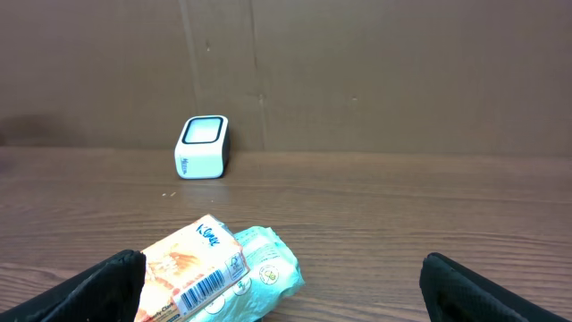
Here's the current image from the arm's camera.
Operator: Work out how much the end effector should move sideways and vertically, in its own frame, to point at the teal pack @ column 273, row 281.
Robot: Left 0.3 in / down 3.1 in
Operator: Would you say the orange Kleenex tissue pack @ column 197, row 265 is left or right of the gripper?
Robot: Left
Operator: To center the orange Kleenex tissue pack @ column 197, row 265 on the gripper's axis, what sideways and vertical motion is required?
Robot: Left 2.1 in / down 2.4 in
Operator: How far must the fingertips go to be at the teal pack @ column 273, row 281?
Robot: 4.0 in
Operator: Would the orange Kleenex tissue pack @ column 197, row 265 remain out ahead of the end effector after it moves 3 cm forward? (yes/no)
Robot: Yes
